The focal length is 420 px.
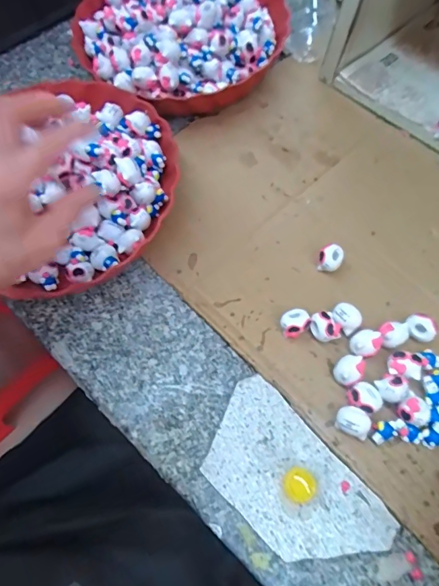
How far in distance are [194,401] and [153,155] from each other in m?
0.241

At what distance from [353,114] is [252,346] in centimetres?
30.2

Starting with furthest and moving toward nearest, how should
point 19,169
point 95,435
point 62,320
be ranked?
point 95,435 → point 62,320 → point 19,169

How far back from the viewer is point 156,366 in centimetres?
37.6

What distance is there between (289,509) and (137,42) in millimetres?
481

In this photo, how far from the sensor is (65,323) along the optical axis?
393mm

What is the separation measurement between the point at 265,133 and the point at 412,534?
1.326ft

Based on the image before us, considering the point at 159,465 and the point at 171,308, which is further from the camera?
the point at 171,308

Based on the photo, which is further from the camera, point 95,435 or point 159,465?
point 95,435

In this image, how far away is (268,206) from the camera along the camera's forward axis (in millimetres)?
443

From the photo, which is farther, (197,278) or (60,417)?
(60,417)

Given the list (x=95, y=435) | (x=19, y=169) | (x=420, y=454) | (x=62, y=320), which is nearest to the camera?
(x=19, y=169)

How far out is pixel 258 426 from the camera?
0.348 meters

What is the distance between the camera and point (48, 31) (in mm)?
553

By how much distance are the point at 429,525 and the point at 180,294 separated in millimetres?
275

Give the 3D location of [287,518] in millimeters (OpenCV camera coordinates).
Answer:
(52, 173, 319)

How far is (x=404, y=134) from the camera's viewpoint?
0.476 m

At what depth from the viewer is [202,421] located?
35.6 cm

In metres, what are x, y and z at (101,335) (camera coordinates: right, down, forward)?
(-0.110, 0.040, 0.388)

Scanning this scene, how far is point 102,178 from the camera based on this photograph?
39.3 cm

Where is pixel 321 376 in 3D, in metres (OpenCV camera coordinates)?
(0.088, 0.072, 0.365)

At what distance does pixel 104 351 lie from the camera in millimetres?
382

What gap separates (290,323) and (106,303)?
17.5 centimetres
